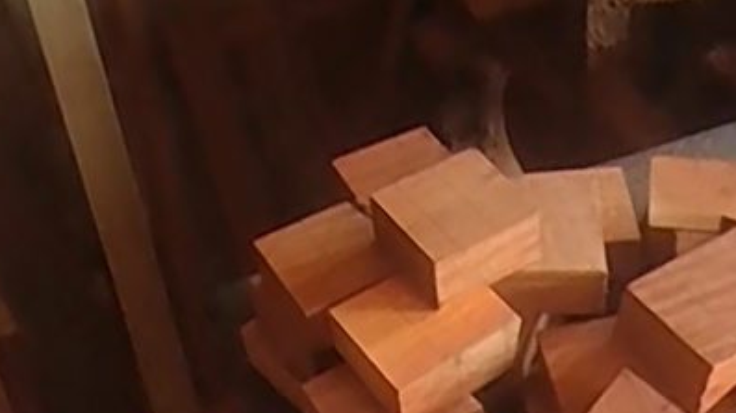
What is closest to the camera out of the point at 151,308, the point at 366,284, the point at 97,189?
the point at 366,284

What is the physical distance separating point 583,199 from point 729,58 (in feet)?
1.229

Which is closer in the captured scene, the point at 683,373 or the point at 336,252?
the point at 683,373

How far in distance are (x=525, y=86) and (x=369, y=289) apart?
0.877 meters

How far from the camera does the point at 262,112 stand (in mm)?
1492

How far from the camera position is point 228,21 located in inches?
55.57

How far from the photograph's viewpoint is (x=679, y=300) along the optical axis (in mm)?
422

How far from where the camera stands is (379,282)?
1.483 feet

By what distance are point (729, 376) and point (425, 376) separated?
0.399 feet

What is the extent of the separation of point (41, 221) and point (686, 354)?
1.172 meters

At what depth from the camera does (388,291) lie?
0.448m

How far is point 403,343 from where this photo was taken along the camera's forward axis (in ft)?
1.408

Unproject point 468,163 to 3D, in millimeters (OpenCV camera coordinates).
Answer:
(45, -19, 460)

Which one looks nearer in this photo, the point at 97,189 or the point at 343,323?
the point at 343,323

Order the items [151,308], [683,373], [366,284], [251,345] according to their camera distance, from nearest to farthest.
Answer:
[683,373]
[366,284]
[251,345]
[151,308]

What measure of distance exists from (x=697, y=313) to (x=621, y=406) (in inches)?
2.21

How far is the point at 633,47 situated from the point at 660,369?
0.520 meters

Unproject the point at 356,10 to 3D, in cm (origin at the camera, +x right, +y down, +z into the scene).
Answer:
(-1.5, -28.0, 147.2)

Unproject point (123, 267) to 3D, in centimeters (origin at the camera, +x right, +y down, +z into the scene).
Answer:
(-29.9, 7.5, 130.0)

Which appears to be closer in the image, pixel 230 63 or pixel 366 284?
pixel 366 284

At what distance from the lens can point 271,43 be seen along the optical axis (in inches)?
56.97

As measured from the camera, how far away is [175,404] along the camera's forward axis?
145.3 cm

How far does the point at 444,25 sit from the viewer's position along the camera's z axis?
4.419 feet
